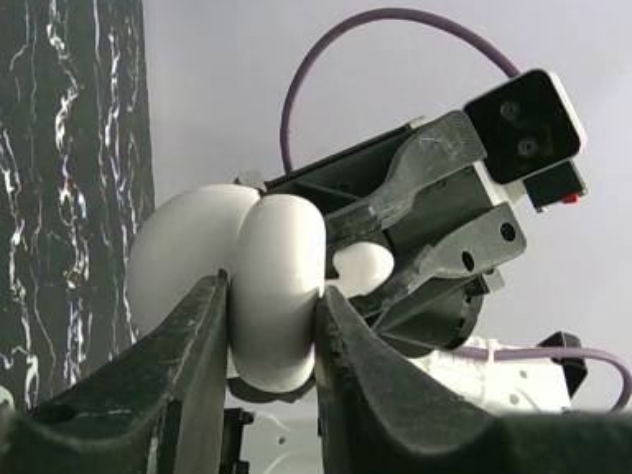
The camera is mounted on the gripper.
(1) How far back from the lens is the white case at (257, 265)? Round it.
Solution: 5 inches
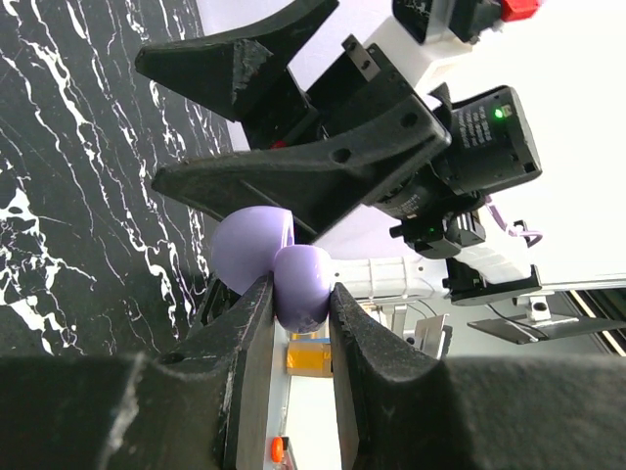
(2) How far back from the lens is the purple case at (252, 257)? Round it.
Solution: 6 inches
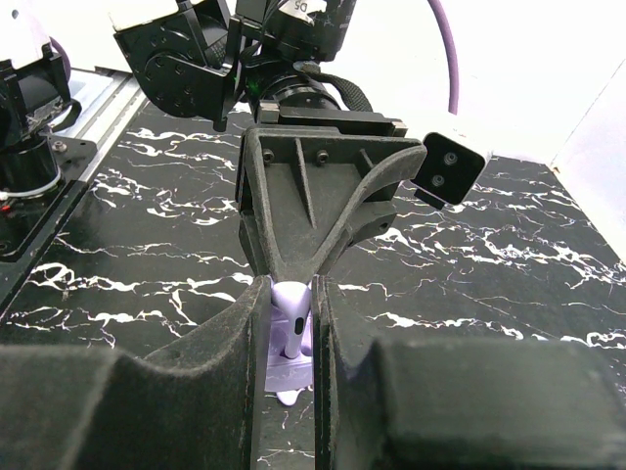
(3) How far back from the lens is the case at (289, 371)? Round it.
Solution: 6 inches
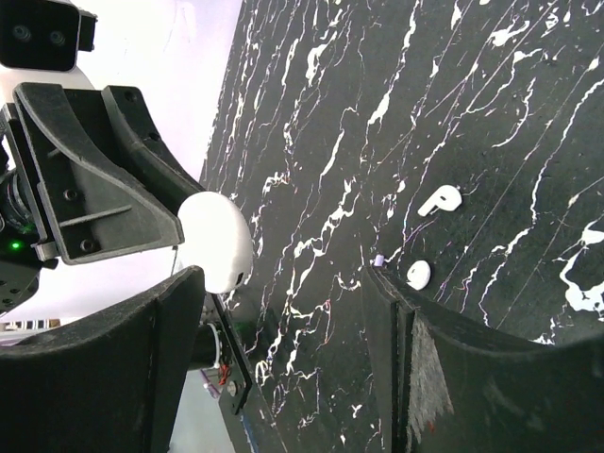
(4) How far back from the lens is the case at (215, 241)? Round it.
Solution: 7 inches
